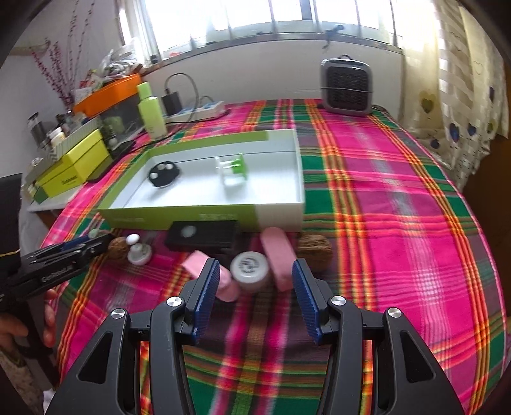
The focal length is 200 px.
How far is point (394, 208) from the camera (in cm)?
16.8
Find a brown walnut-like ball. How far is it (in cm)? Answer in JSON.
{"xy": [315, 248], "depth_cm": 13.2}
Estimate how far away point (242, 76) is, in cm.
52.9
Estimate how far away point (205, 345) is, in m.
0.113
